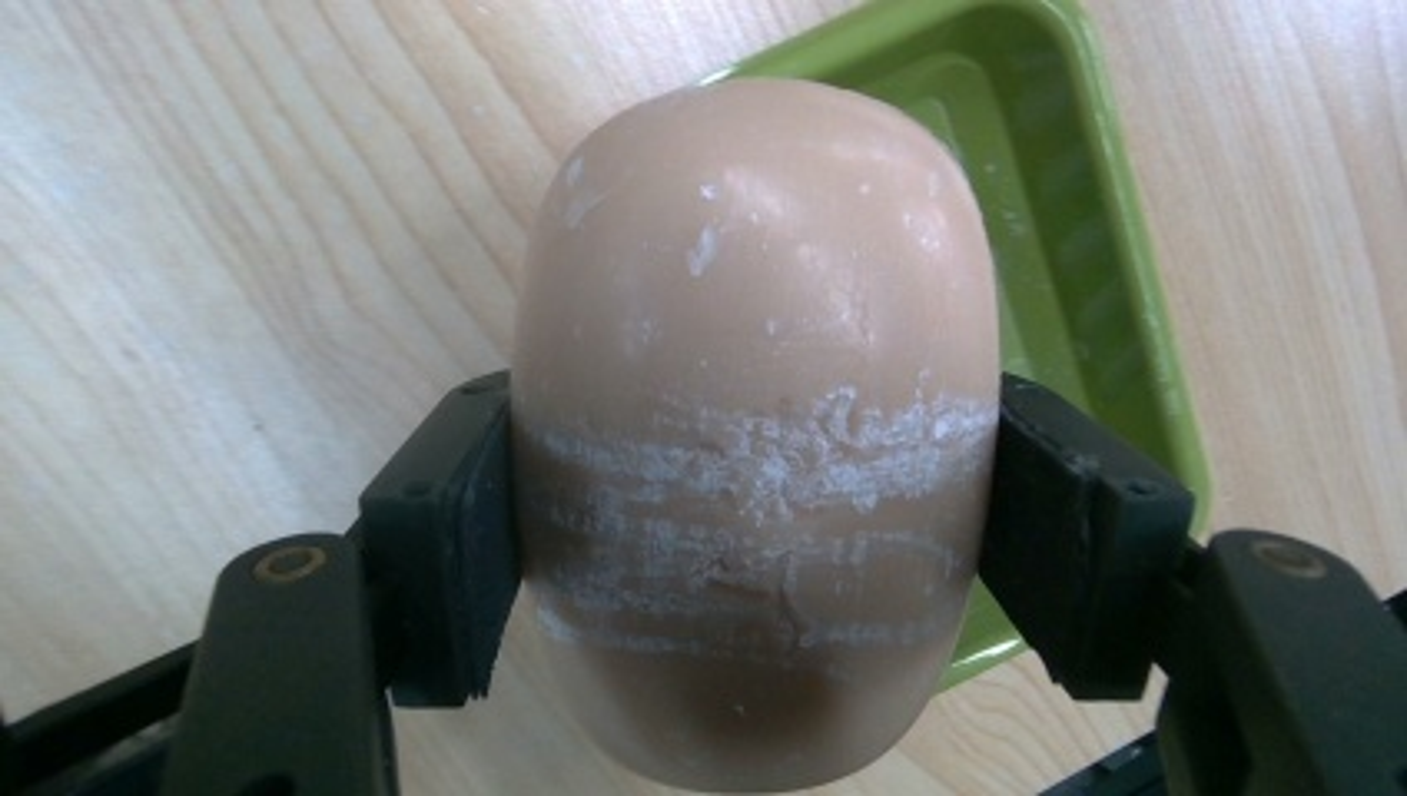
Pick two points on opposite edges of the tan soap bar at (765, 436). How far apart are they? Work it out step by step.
Actual size ≈ 5.6 cm
Edges: (516, 436), (993, 436)
Size in the image = 993 - 516 = 477 px
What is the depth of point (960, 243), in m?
0.076
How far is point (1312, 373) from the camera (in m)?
0.182
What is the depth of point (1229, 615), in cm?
6.2
